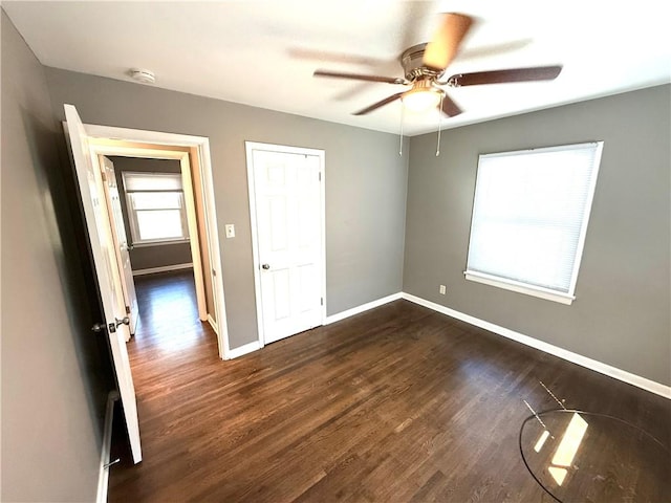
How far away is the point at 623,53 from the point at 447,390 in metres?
2.51

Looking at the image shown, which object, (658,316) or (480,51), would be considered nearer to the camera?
(480,51)

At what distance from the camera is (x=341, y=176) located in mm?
3146

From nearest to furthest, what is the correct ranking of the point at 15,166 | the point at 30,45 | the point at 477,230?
the point at 15,166
the point at 30,45
the point at 477,230

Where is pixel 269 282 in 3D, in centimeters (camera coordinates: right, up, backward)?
(-69, -33, -284)

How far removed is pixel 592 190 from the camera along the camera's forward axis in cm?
230

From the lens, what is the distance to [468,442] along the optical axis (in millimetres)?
1771

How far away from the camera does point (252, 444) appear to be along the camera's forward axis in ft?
5.77

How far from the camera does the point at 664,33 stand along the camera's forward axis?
133 cm

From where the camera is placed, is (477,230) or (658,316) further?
(477,230)

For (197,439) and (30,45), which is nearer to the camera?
(30,45)

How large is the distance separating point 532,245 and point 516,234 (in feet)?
0.61

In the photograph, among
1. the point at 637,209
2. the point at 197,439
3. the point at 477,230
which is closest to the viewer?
the point at 197,439

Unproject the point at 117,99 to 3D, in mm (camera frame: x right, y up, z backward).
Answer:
(-1494, 1048, -1841)

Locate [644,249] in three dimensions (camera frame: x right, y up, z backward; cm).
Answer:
(247, 1, -214)

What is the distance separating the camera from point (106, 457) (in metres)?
1.63

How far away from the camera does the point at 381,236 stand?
147 inches

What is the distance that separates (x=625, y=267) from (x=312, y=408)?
2.82 metres

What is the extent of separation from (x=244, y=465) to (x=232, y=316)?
1.28 m

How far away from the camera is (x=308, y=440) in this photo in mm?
1786

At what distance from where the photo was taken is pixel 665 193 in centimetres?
201

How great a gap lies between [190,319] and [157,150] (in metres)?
2.11

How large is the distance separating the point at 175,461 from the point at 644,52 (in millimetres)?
3655
